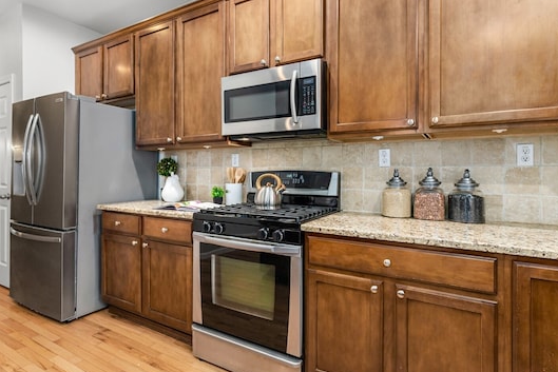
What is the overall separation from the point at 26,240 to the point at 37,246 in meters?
0.17

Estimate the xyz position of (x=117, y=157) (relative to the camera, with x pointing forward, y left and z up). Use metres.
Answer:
(2.72, 1.39, 0.25)

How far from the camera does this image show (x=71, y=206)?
2.45 meters

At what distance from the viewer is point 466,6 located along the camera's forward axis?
57.5 inches

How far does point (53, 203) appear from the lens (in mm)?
2459

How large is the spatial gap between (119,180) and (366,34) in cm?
228

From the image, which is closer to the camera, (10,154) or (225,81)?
(225,81)

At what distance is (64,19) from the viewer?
326 centimetres

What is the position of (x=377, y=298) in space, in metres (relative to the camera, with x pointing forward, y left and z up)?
(1.45, -0.45, -0.52)

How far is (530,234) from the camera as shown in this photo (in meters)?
1.37

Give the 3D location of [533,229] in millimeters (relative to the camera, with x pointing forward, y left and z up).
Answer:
(1493, -1222, -206)

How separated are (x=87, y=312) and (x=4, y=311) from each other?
764 mm

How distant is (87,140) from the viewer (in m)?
2.49

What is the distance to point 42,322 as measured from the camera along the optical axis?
250cm

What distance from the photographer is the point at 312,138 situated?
2.21m

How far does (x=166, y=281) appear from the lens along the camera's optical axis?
2.23 m

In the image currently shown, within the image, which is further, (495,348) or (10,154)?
(10,154)

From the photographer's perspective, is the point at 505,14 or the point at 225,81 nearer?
the point at 505,14

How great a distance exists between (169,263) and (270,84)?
139 cm

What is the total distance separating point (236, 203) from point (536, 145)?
1886mm

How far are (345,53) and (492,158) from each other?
40.1 inches

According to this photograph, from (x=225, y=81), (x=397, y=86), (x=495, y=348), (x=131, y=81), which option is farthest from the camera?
(x=131, y=81)

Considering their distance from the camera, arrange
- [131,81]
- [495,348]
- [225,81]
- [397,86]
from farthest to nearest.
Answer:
[131,81] > [225,81] > [397,86] > [495,348]
